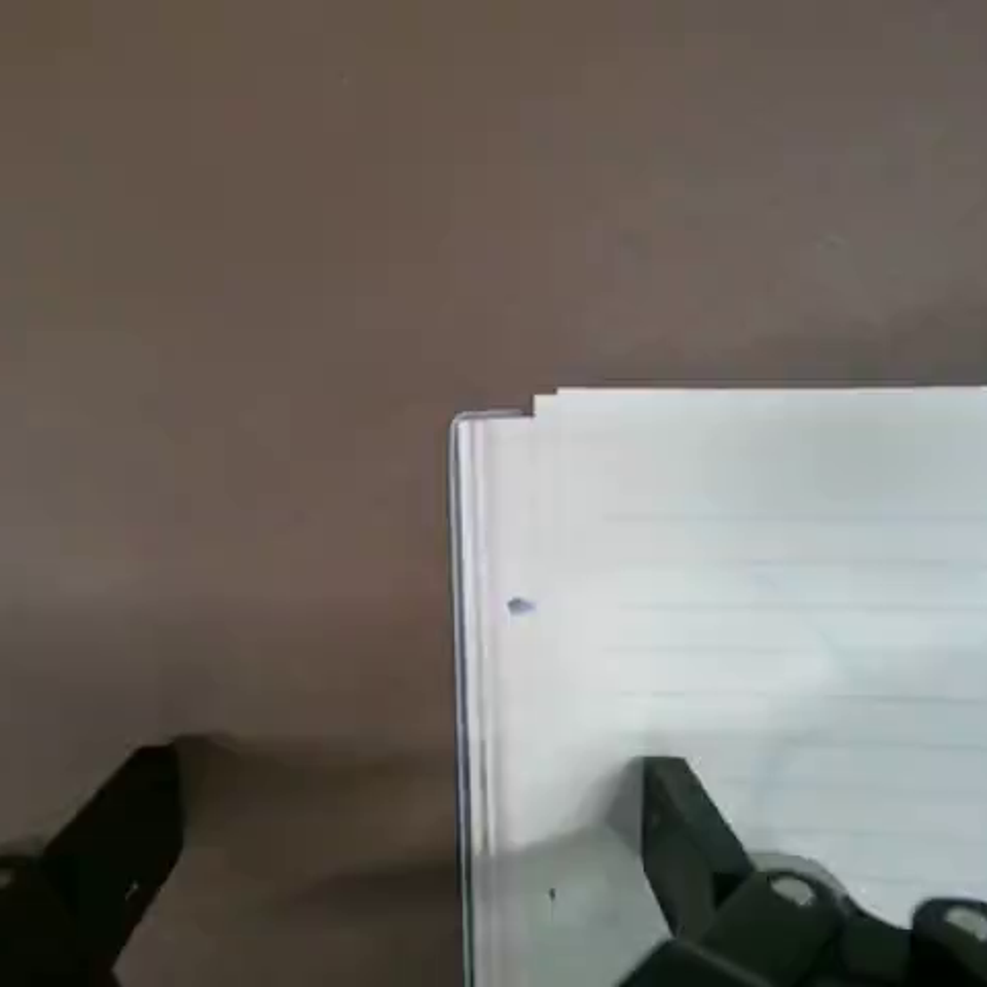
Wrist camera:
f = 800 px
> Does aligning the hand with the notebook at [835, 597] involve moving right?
yes
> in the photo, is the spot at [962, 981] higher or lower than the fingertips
lower
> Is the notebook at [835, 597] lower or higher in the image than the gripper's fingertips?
higher
